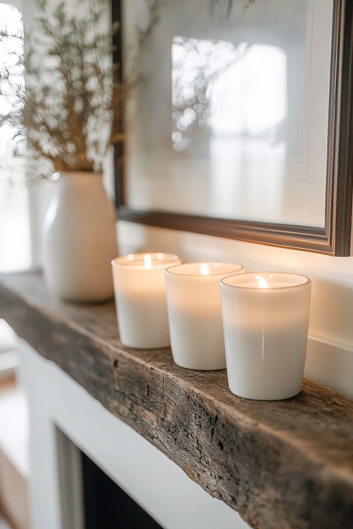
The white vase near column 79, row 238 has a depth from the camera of 34.7 in.
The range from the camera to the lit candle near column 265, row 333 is 23.4 in.
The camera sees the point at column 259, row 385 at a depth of 23.9 in.
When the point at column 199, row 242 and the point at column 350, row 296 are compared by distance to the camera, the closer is the point at column 350, row 296.
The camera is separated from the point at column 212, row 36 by 29.1 in.
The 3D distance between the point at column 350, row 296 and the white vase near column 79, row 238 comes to 15.0 in.
